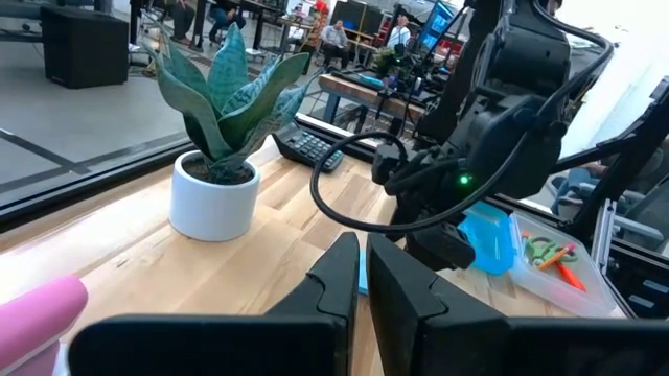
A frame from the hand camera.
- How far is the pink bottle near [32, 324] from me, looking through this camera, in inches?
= 7.1
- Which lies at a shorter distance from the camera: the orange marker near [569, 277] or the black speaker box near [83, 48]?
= orange marker
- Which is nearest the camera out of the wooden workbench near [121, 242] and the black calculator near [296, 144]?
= wooden workbench
